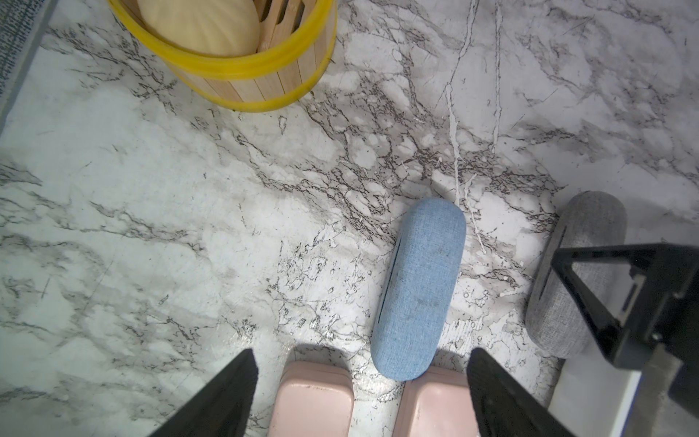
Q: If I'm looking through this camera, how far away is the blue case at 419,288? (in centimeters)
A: Approximately 20.8 centimeters.
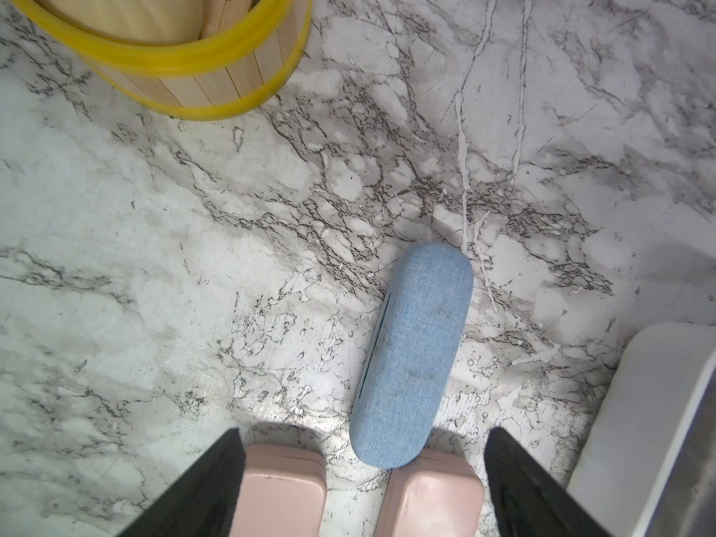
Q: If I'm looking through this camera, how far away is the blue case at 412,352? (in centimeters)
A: Approximately 20.3 centimeters.
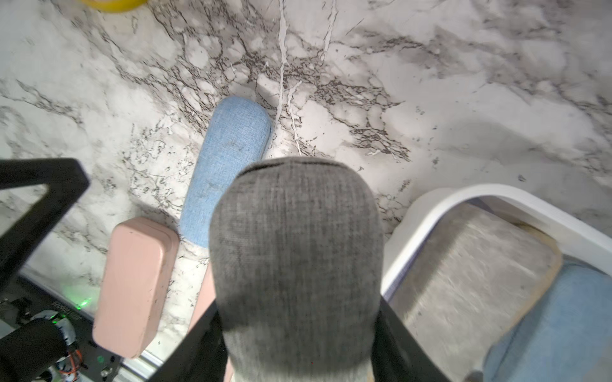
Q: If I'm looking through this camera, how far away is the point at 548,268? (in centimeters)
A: Approximately 16.5 centimeters.
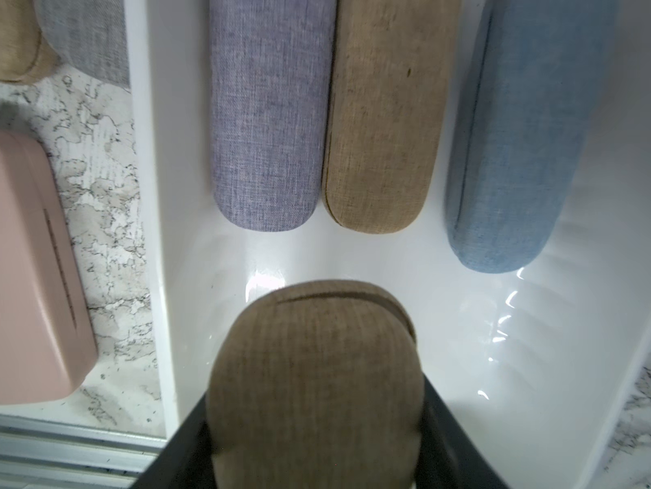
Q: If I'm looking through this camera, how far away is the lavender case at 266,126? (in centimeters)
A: Approximately 13.5 centimeters.
